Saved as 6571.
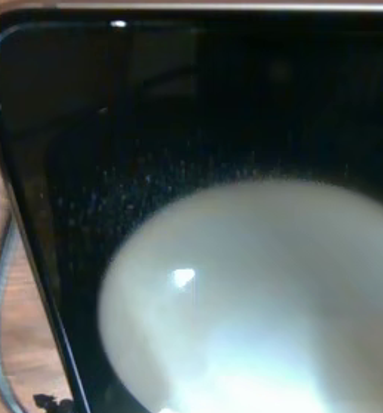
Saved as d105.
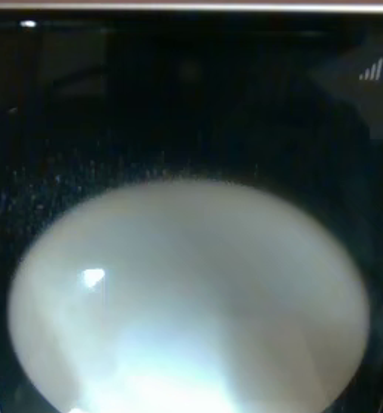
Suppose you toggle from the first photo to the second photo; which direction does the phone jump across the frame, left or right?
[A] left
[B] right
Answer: A
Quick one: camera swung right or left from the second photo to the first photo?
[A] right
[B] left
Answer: B
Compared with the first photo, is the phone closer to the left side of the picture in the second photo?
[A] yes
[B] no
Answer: A
